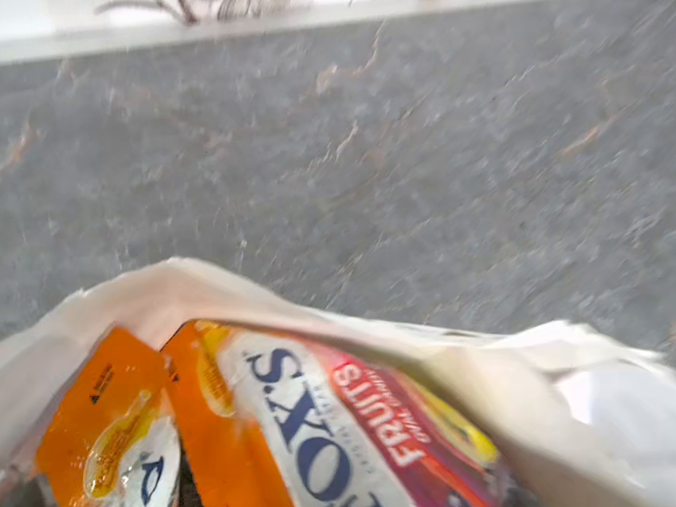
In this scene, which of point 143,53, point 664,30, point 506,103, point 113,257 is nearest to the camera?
point 113,257

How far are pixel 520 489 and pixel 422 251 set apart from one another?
356mm

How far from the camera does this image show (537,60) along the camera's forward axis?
0.567 m

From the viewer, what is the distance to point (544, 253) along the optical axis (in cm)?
48.3

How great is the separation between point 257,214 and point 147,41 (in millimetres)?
197

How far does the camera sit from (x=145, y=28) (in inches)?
19.00

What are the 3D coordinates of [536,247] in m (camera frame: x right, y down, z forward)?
(0.166, -0.007, 0.484)

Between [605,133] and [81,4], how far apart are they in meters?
0.510

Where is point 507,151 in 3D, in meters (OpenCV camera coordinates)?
(0.154, -0.090, 0.514)

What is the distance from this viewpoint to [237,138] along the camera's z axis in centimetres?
44.9

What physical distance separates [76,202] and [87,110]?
0.267 feet

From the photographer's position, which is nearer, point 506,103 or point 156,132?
point 156,132

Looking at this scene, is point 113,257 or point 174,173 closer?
point 113,257

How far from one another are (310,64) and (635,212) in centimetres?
32.3

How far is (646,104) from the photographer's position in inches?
22.81

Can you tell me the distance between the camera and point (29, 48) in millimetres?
436

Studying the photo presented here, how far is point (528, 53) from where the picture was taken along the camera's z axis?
0.568 meters

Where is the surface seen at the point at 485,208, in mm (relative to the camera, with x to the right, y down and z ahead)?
(125, -39, 485)

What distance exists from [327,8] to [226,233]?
0.270m

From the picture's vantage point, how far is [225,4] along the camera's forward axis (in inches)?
19.77

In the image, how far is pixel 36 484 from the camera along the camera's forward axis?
0.090 metres

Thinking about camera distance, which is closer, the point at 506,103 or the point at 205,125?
the point at 205,125

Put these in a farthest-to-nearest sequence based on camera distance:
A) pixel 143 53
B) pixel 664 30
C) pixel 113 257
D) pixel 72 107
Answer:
pixel 664 30
pixel 143 53
pixel 72 107
pixel 113 257
